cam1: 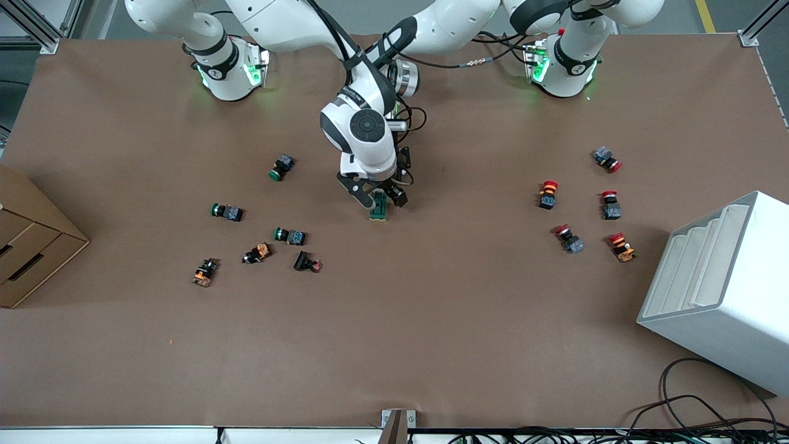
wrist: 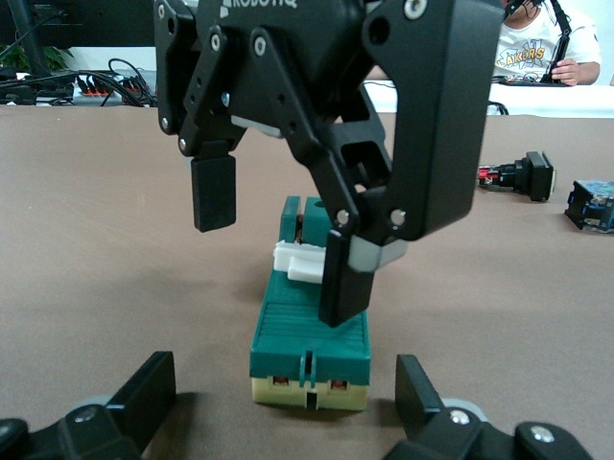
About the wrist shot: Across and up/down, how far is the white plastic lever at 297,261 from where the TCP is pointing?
right 0.005 metres and up 0.052 metres
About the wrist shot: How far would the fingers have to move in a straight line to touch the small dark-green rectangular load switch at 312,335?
roughly 0.038 metres
